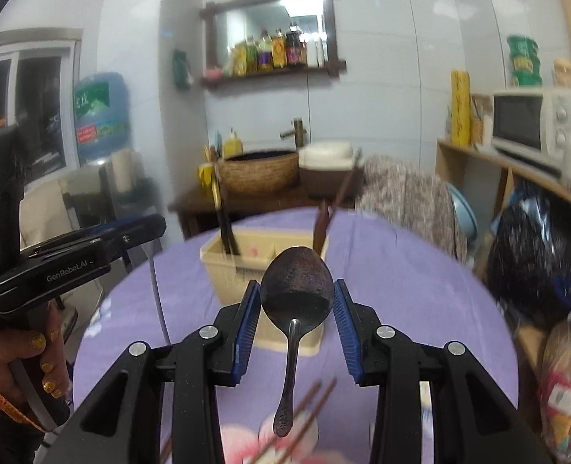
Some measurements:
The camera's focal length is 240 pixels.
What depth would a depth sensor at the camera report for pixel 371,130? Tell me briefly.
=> Approximately 110.1 cm.
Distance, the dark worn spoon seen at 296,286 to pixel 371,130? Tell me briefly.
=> approx 120.1 cm
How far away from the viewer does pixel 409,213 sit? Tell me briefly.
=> Estimated at 77.0 cm.
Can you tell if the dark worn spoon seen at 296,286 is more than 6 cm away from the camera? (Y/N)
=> Y
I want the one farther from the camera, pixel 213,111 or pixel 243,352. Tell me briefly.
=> That's pixel 213,111.
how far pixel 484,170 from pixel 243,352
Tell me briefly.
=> Around 127.1 cm, point to point.
